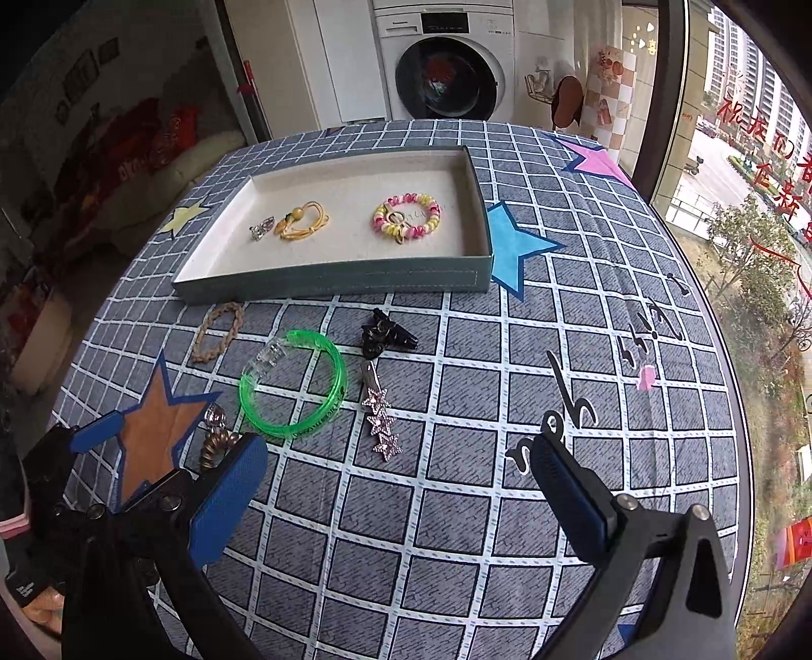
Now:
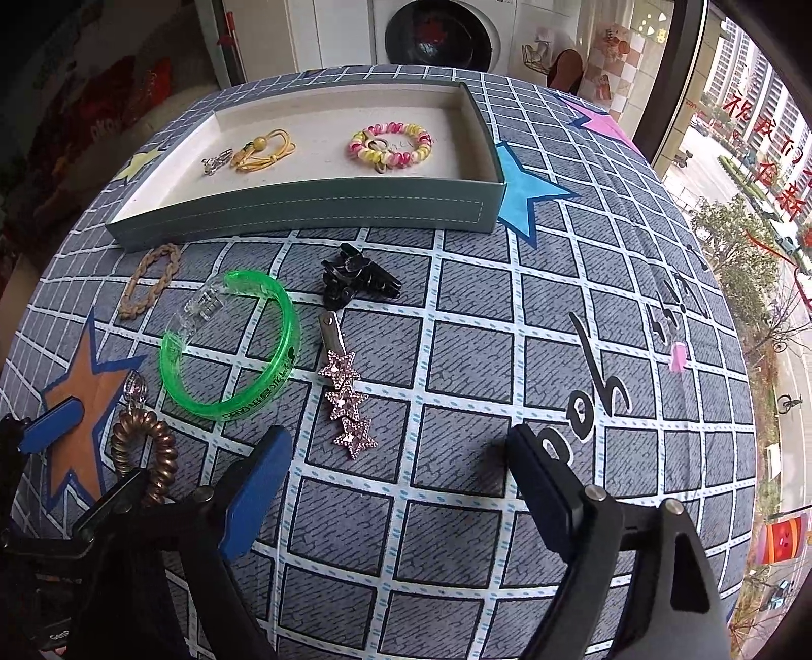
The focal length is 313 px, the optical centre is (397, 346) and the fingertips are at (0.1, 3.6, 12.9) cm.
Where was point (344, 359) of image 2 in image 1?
[379, 394]
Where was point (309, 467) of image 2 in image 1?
[356, 468]
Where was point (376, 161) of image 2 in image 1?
[396, 234]
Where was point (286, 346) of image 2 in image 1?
[338, 386]
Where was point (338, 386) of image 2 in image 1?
[375, 412]
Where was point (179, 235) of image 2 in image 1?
[240, 295]
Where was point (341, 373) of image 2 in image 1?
[378, 403]
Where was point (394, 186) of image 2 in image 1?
[410, 263]
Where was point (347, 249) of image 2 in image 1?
[378, 313]
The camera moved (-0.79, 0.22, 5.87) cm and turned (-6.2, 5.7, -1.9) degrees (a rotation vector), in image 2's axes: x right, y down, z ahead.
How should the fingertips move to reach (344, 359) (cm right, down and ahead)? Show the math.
Match in image 1: (379, 394)
Lens distortion: small
Without the rotation = (379, 394) rotated by (6.2, -5.7, 1.9) degrees = (347, 359)
Shift in x = 347 - 344 = 3 px, too small to triangulate
Depth by eye: about 12.6 cm
Right of the camera = (x - centre x) * depth / focal length = (344 - 397) * 12.6 / 313 = -2.1 cm
Down from the camera = (y - centre y) * depth / focal length = (359 - 346) * 12.6 / 313 = 0.5 cm
From the fingertips = (right, down, depth) - fingertips = (-2.1, 0.5, 12.6) - (0.1, 3.6, 12.9) = (-2.2, -3.1, -0.3) cm
Is that point where the fingertips would close? no
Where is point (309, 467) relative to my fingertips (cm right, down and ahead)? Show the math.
Match in image 1: (356, 468)
Lens distortion: small
Without the rotation = (356, 468) rotated by (6.2, -5.7, 1.9) degrees = (322, 430)
Shift in y = 430 - 467 = -37 px
Pixels from centre = 430 - 346 = 84 px
Depth = (focal length * move down - pixels from centre * move ahead) / shift = (313 * 0.22 - 84 * 5.87) / (-37) = (68.86 - 493.08) / (-37) = -424.22 / (-37) = 11.5 cm
Right of the camera: about -3.5 cm
Down from the camera: about 4.8 cm
From the fingertips = (right, down, depth) - fingertips = (-3.5, 4.8, 11.5) - (0.1, 3.6, 12.9) = (-3.6, 1.2, -1.4) cm
Is that point where the fingertips would close? maybe
